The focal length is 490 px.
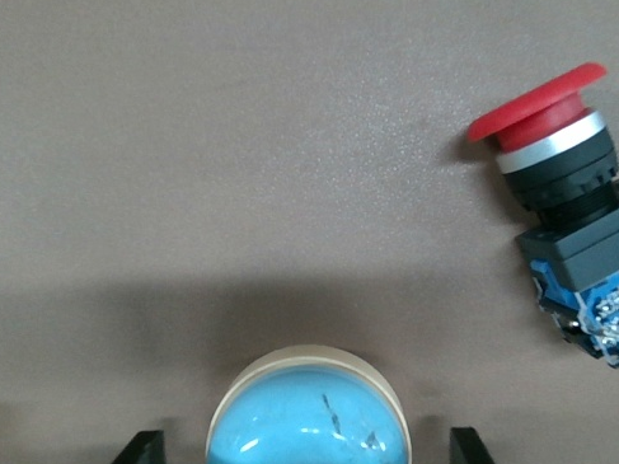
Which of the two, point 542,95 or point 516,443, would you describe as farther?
point 516,443

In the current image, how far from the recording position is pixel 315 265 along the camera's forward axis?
158 millimetres

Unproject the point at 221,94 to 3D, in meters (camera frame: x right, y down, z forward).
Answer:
(-0.027, -0.043, 0.159)

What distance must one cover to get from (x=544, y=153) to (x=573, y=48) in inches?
2.01

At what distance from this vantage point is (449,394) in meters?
0.156

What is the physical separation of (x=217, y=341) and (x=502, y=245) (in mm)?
97

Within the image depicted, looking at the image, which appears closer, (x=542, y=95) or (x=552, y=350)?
(x=542, y=95)

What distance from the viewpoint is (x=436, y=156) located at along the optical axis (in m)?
0.155

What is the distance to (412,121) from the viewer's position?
0.509 ft

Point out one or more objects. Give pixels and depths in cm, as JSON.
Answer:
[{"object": "red push button", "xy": [591, 251], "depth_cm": 12.4}, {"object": "blue bell", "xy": [310, 453], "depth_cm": 12.3}]

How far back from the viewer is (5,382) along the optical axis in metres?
0.165

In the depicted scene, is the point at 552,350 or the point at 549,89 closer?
the point at 549,89

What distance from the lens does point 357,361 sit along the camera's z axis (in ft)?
0.505

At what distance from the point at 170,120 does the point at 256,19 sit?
0.041 meters

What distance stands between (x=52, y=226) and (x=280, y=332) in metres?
0.081

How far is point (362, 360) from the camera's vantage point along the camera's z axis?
0.516 feet

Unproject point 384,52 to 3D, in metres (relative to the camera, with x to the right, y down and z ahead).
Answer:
(0.024, -0.056, 0.155)

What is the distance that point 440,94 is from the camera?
0.507 feet
